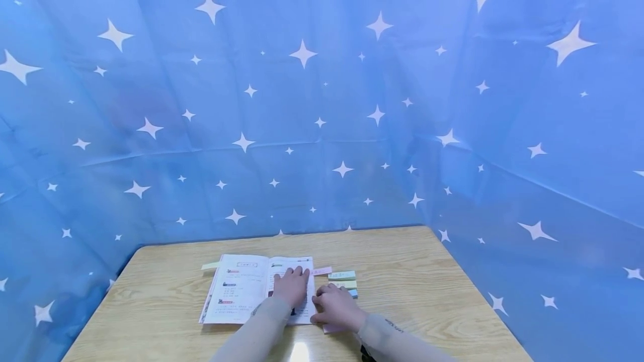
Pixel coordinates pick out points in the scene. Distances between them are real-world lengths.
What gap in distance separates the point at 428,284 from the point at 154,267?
2.574ft

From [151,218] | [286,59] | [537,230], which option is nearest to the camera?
[537,230]

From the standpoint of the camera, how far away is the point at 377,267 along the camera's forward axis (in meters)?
0.701

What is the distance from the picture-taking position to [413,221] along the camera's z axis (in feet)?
2.795

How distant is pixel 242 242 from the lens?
0.813m

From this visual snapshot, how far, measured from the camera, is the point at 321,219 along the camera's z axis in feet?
2.620

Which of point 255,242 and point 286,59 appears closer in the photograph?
point 286,59

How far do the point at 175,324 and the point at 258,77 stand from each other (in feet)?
2.250

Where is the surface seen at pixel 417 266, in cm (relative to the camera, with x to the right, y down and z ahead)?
(30.3, 28.2, 70.4)

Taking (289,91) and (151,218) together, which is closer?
(289,91)

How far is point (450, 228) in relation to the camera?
0.742 meters

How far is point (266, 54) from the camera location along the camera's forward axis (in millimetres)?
554

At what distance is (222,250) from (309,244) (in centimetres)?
27.8

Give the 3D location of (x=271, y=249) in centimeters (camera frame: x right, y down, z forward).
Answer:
(-14.3, 25.1, 77.8)

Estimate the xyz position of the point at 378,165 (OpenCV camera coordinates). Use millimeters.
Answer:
(194, -52, 732)

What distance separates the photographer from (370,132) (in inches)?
26.28

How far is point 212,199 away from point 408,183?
2.054 feet

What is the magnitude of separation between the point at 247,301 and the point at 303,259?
0.204 m

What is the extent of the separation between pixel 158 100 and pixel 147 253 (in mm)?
517

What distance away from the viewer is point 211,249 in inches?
29.95

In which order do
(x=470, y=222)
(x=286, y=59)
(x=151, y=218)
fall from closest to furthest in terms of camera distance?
(x=286, y=59) → (x=470, y=222) → (x=151, y=218)

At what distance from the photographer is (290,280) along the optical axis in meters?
0.596

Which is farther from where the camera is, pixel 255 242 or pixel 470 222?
pixel 255 242
